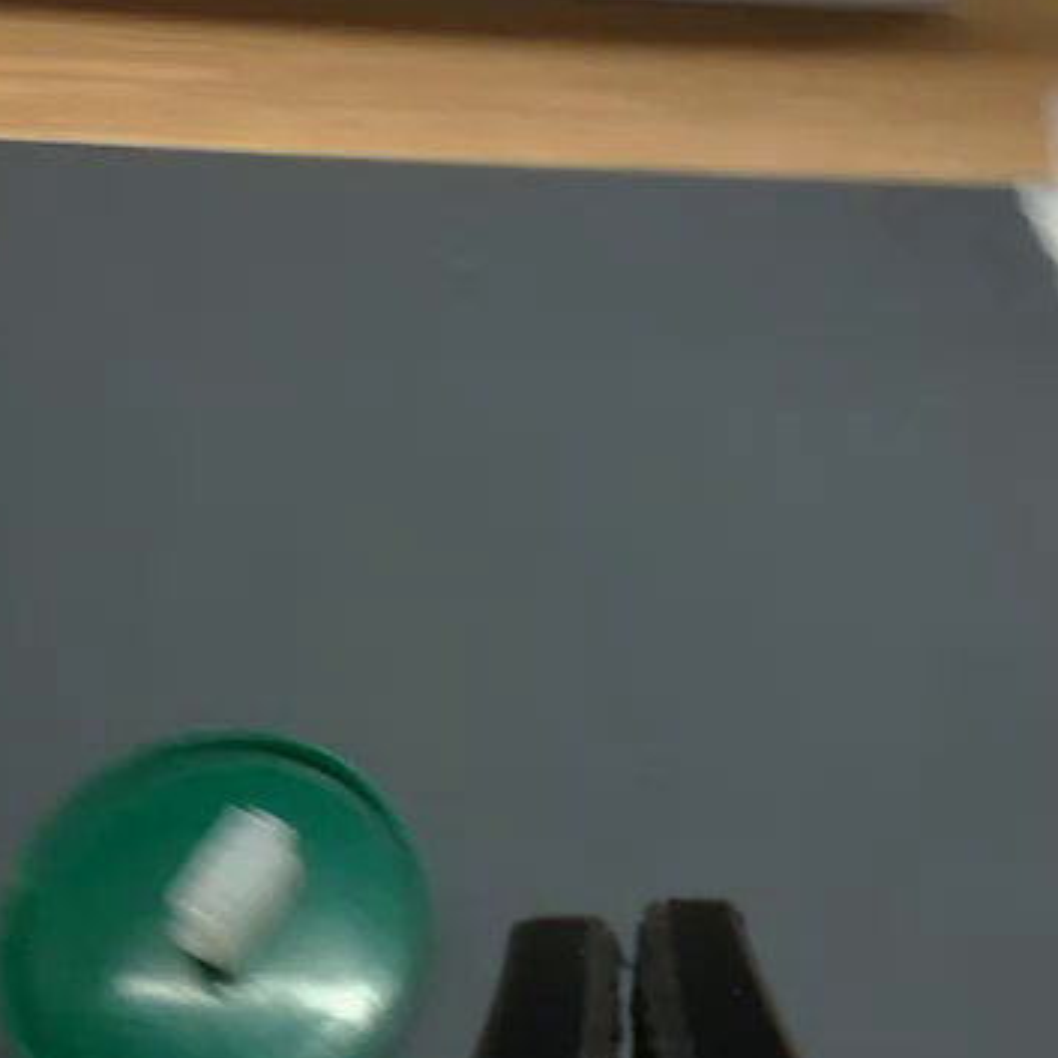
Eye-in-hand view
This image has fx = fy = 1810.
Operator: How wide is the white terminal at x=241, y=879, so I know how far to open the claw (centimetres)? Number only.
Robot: 2.3
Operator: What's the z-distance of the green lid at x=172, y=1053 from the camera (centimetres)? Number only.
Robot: 35.6
